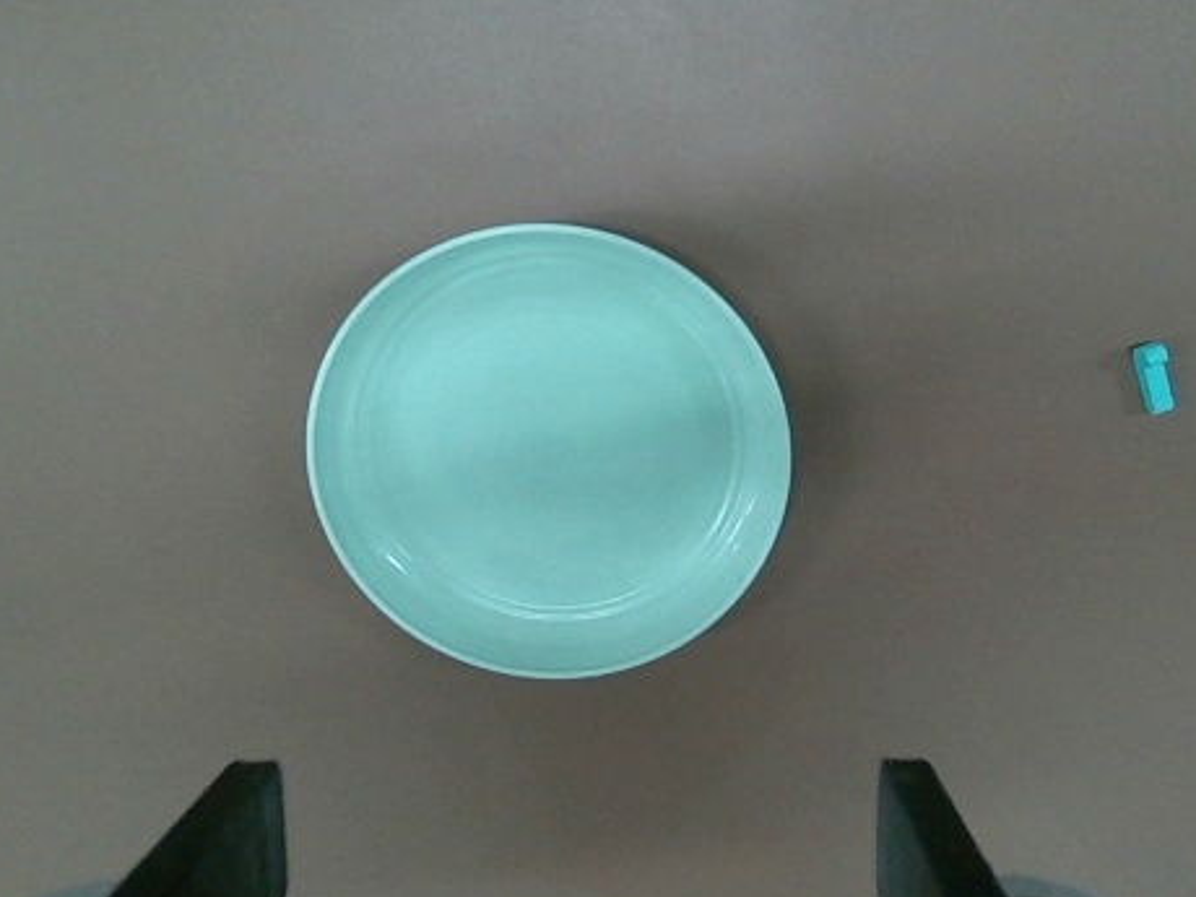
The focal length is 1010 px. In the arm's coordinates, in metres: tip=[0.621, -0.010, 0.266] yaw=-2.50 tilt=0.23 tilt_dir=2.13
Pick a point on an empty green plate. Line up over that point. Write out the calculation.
Empty green plate: pixel (547, 451)
Where the gripper would land: (633, 348)
Gap right in the picture ≈ -0.039 m
Gap up in the picture ≈ -0.045 m
Picture right, in the arm's axes = (cos(yaw), sin(yaw)) = (cos(-2.50), sin(-2.50)) = (-0.801, -0.598)
Picture up, in the arm's axes = (-sin(yaw), cos(yaw)) = (0.598, -0.801)
Move = gap right * picture right + gap up * picture up = -0.039 * (-0.801, -0.598) + (-0.045) * (0.598, -0.801) = (0.004, 0.059) m
Target = tip + move = (0.621, -0.010) + (0.004, 0.059) = (0.625, 0.049) m
Distance to move = sqrt(0.004^2 + 0.059^2) = 0.059 m
Lined up already (within 0.02 m)? 0.059 >= 0.02, so no
